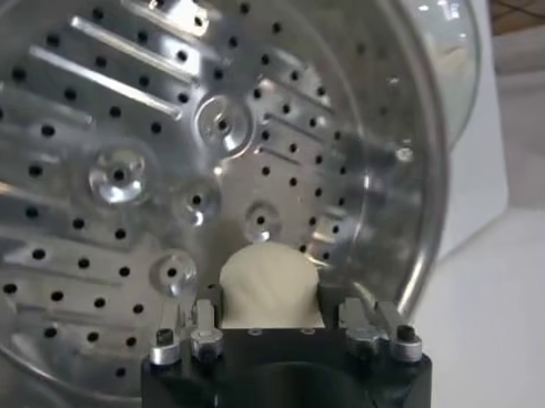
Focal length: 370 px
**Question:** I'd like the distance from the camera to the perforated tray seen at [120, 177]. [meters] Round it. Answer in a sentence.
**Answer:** The perforated tray seen at [120, 177] is at a depth of 0.22 meters.

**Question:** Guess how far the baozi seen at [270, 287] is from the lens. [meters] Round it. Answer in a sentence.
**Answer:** The baozi seen at [270, 287] appears at a camera distance of 0.22 meters.

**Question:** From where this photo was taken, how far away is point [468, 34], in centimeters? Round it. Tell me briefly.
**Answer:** Point [468, 34] lies at roughly 54 centimeters from the camera.

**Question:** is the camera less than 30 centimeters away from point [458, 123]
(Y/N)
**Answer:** N.

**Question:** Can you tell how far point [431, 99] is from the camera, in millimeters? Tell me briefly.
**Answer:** Measured from the camera, point [431, 99] is 230 millimeters away.

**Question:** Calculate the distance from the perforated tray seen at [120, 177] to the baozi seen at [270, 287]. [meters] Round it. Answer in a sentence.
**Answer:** Measured point to point, the perforated tray seen at [120, 177] and the baozi seen at [270, 287] are 0.11 meters apart.

